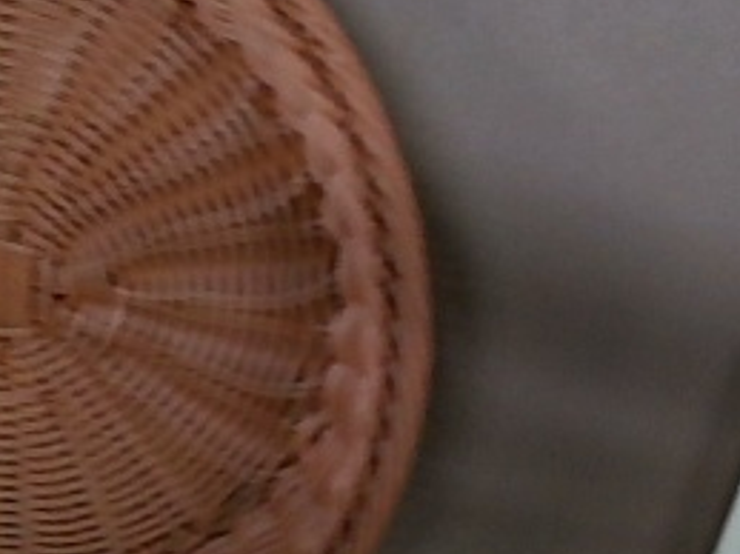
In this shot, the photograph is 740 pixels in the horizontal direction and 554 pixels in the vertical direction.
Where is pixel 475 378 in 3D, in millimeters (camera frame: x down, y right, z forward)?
(34, 35, 364)

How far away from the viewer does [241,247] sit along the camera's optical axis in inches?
14.18

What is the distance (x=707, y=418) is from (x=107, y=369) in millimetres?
199

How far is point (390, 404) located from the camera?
1.024 ft

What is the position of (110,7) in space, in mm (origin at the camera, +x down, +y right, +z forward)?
(-81, -78, 355)

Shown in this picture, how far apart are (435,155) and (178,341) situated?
104mm

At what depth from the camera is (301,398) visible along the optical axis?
364 mm

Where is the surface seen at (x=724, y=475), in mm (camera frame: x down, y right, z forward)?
(66, 117, 353)

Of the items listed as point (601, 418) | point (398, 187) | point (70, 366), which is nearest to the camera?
point (398, 187)

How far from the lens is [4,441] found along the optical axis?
15.46 inches

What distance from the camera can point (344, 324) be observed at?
34.1 centimetres

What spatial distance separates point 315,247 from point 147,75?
0.073 metres

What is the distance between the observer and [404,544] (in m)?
0.380

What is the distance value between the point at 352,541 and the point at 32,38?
0.184 metres

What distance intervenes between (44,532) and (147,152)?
14.2cm

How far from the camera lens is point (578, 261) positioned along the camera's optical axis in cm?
35.1

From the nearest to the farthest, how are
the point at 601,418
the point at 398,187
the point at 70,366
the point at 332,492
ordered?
the point at 398,187
the point at 332,492
the point at 601,418
the point at 70,366

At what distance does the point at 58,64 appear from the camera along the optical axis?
1.189 ft

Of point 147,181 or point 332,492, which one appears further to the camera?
point 147,181

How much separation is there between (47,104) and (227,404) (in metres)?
0.110

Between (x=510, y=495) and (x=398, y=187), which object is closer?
(x=398, y=187)

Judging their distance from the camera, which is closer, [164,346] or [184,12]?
[184,12]

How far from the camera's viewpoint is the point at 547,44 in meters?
0.342
